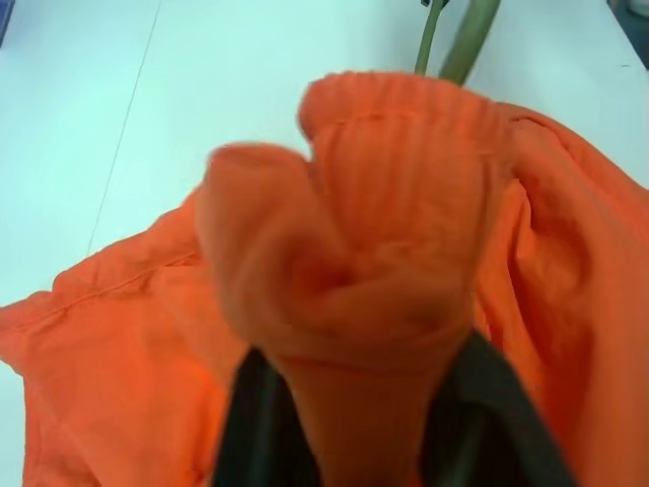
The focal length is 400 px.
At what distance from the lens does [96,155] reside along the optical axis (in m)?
0.348

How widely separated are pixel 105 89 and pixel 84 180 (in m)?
0.117

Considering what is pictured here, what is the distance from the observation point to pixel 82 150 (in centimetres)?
35.9

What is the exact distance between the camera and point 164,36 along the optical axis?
1.358ft

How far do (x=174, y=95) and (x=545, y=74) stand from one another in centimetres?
29.5

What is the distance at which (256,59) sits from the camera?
0.350 metres

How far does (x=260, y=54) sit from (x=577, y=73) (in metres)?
0.246

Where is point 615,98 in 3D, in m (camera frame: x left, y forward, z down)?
(-0.171, 0.233, -0.087)

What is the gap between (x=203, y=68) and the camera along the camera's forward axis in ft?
1.202

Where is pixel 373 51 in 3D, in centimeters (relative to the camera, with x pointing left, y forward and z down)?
(-3.9, 31.1, -15.2)

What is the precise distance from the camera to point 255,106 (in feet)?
1.051

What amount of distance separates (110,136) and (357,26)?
237 mm

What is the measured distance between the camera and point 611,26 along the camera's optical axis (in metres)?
0.256

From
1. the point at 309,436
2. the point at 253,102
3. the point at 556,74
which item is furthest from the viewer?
the point at 253,102

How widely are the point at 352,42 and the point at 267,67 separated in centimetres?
7.4

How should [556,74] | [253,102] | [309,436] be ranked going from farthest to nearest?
[253,102] > [556,74] > [309,436]

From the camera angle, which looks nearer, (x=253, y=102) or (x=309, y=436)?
(x=309, y=436)

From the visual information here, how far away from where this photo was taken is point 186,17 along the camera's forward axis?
0.420m

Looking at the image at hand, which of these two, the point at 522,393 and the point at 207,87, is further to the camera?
the point at 207,87

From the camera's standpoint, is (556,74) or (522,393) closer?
(522,393)

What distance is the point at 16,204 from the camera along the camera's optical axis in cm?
34.8

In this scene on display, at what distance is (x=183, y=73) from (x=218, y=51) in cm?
3.9

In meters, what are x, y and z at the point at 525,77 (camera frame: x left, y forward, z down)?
(-0.129, 0.254, -0.108)
